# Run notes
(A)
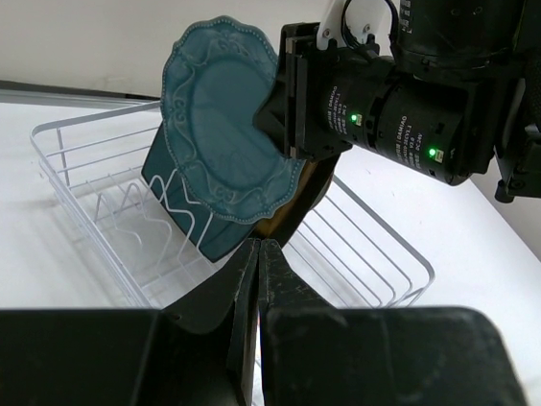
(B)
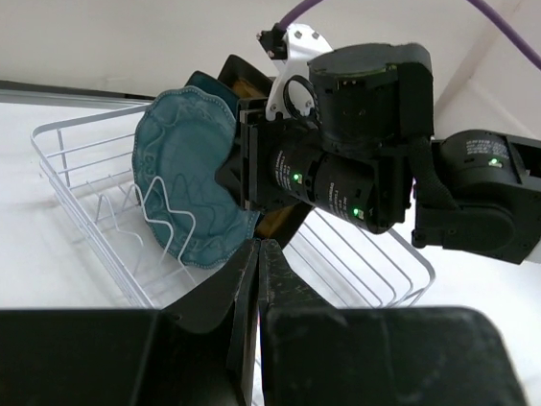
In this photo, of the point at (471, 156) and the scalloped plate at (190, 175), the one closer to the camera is the point at (471, 156).
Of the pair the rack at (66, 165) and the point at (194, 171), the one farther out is the rack at (66, 165).
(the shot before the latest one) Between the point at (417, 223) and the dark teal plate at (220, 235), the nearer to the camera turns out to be the dark teal plate at (220, 235).
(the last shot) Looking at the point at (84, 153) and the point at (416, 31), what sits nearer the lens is the point at (84, 153).
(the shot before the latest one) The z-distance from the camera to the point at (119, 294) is 17 inches.
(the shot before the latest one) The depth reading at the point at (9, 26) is 21 inches.
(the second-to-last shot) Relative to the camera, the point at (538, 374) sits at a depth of 22 inches.
